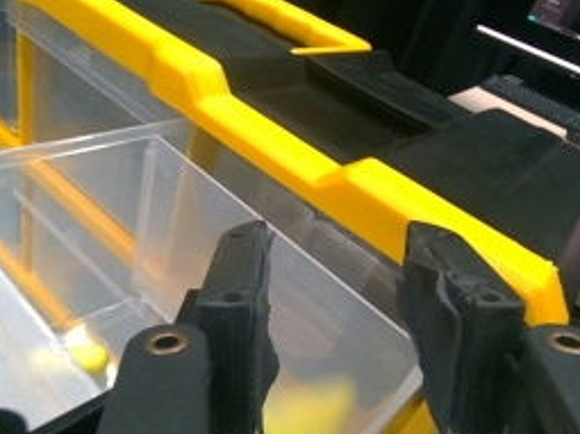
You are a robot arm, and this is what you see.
Input: Work out how far the spot at (562, 26) is from the spot at (503, 62). Report lengths in centimeters. Number only.
Output: 38.1
Input: Please tell me the depth of the spot at (174, 92) as seen from the camera. Report lengths in centimeters. Number only.
Output: 17.4
Input: distance camera the spot at (67, 35)
Report lengths in centimeters. Number only.
Output: 20.9
